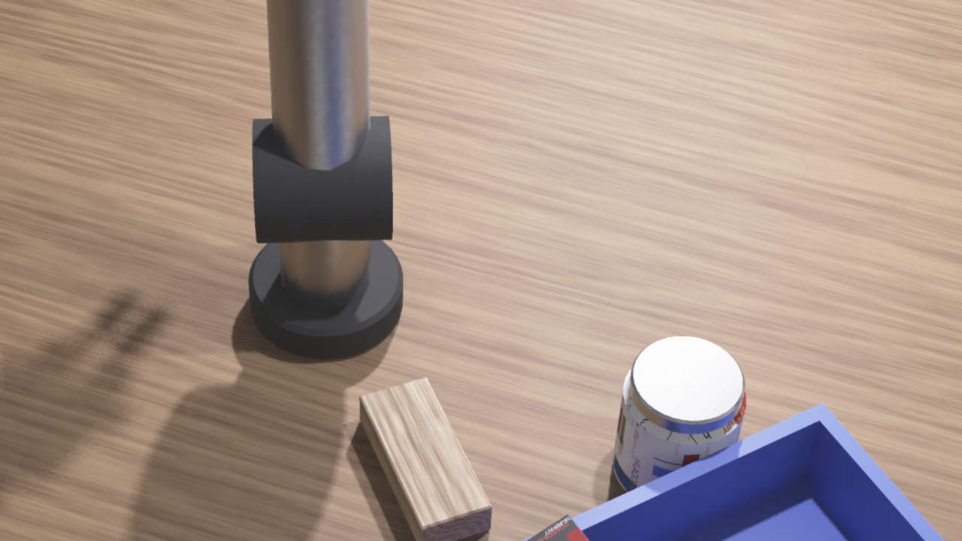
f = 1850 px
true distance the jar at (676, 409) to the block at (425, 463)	0.19 meters
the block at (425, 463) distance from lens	1.36 meters
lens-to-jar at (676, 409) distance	1.30 meters
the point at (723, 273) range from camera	1.55 meters
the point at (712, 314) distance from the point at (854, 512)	0.23 meters
